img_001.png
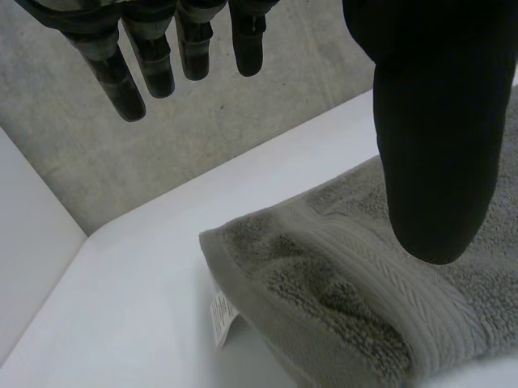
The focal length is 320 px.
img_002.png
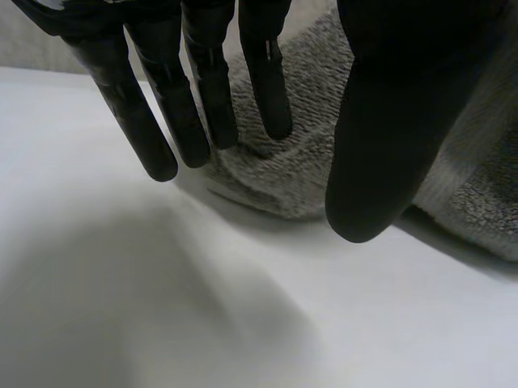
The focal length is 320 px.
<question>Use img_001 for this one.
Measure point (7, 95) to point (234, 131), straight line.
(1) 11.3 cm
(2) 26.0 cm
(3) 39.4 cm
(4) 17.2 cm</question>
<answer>3</answer>
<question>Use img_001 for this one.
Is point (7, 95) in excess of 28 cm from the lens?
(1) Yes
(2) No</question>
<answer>1</answer>
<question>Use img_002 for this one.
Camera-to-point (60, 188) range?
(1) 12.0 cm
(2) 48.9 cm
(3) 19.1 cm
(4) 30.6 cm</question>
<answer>4</answer>
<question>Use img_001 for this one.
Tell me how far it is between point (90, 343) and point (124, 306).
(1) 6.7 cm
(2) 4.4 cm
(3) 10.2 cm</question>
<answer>2</answer>
